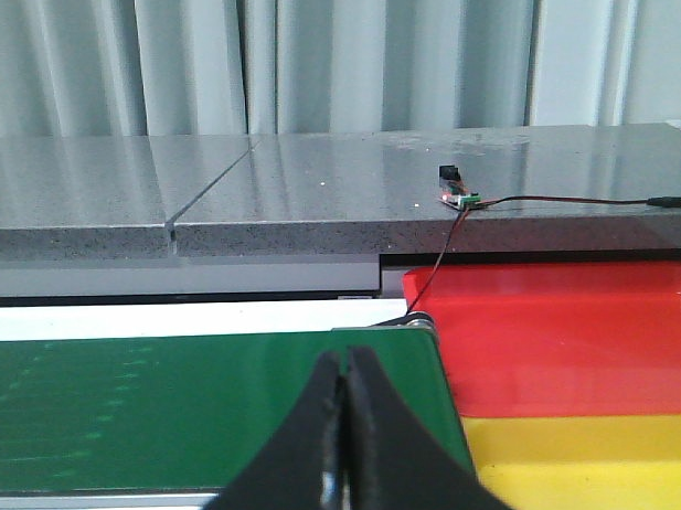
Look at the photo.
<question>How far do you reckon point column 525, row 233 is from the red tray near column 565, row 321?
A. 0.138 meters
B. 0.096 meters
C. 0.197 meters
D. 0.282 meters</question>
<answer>B. 0.096 meters</answer>
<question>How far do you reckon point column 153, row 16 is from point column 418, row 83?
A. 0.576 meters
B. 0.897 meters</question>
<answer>A. 0.576 meters</answer>
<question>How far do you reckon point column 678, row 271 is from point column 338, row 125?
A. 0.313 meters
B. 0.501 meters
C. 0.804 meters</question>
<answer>C. 0.804 meters</answer>
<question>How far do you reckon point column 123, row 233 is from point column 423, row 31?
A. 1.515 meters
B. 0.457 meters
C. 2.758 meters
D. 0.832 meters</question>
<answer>D. 0.832 meters</answer>
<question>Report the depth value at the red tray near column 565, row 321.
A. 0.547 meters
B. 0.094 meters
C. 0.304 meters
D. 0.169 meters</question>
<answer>A. 0.547 meters</answer>
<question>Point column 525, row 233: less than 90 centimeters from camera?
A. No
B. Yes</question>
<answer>B. Yes</answer>
